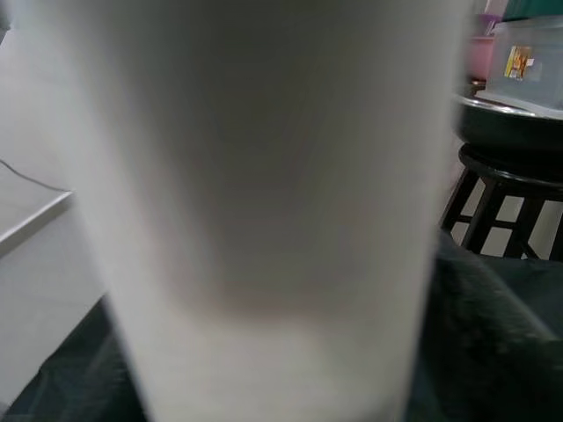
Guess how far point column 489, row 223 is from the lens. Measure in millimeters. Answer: Approximately 726 mm.
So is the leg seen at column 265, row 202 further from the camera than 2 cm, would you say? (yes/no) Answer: yes
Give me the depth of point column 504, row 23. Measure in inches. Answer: 25 in.
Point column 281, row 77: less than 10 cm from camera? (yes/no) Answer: yes
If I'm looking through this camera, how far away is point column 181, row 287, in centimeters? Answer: Its depth is about 6 cm.
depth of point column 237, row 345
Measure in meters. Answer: About 0.06 m.
